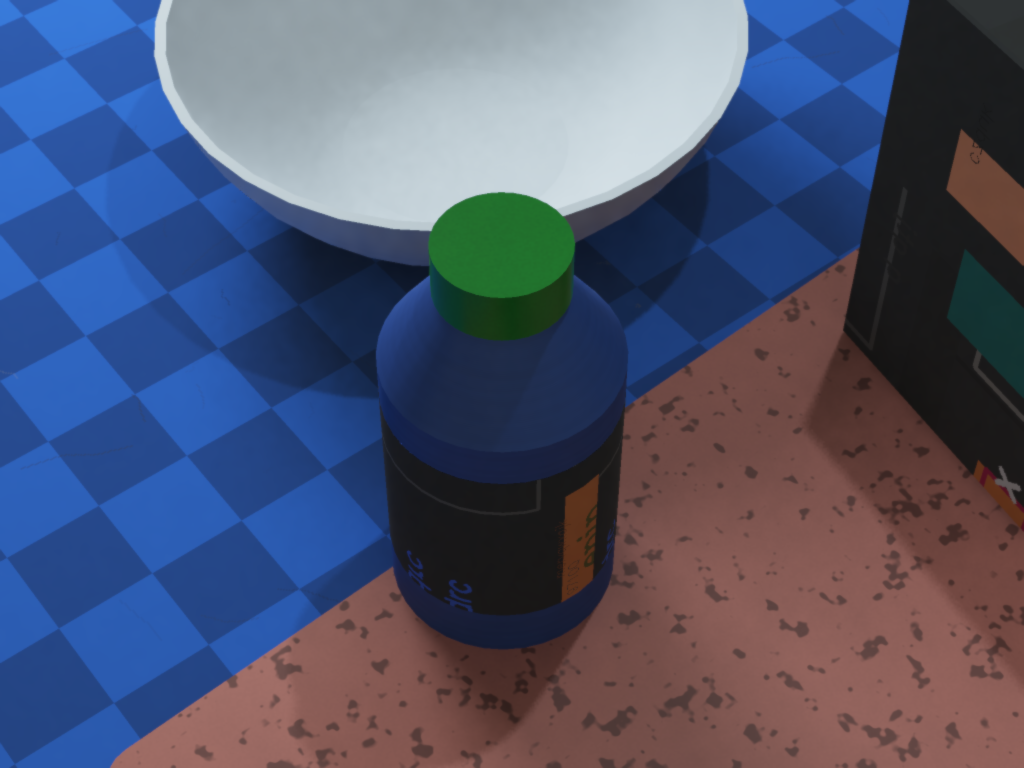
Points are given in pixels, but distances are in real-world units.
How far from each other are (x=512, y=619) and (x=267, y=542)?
0.070 metres

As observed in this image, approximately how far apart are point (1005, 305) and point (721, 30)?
5.33 inches

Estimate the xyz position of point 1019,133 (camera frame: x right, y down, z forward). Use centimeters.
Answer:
(11.1, -5.5, 42.1)

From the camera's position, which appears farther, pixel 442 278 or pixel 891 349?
pixel 891 349

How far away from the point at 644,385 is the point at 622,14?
0.426 feet

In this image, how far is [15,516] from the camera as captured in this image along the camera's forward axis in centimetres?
48.7

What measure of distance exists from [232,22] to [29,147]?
72 mm

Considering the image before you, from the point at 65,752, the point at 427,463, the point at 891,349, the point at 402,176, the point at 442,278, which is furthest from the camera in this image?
the point at 402,176

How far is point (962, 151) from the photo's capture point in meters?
0.443

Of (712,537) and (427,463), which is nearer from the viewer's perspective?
(427,463)

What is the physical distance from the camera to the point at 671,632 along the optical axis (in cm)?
46.5

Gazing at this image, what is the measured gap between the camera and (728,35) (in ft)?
1.764

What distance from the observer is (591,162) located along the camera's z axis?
563 millimetres

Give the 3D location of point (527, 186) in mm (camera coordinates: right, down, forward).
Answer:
(4, -57, 558)

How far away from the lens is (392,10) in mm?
595

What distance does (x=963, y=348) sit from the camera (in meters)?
0.475

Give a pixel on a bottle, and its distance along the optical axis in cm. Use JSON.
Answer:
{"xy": [502, 428], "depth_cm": 40.1}

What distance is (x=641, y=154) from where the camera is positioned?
55.2cm
